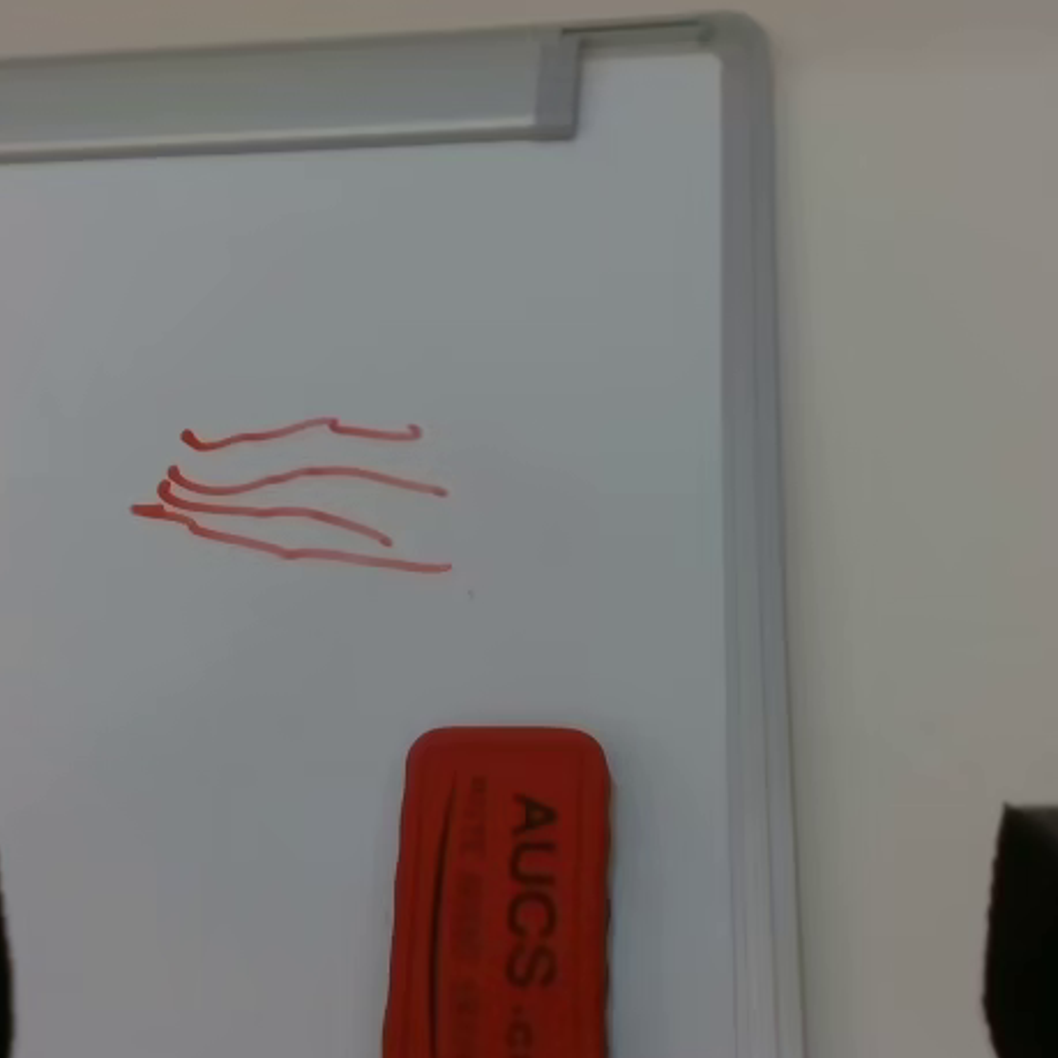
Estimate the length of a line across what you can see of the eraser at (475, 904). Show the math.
True size ≈ 5.8 cm
Opposite edges: (394, 903), (606, 907)
Size in pixels = sqrt((606 - 394)^2 + (907 - 903)^2) = 212 px
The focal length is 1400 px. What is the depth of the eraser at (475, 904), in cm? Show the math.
Distance = focal length * true size / size in pixels = 1400 * 5.8 / 212 = 38.3 cm
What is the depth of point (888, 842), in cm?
40.6
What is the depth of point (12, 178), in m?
0.540
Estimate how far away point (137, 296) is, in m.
0.512
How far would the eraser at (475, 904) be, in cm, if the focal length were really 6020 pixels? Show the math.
Distance = focal length * true size / size in pixels = 6020 * 5.8 / 212 = 164.7 cm
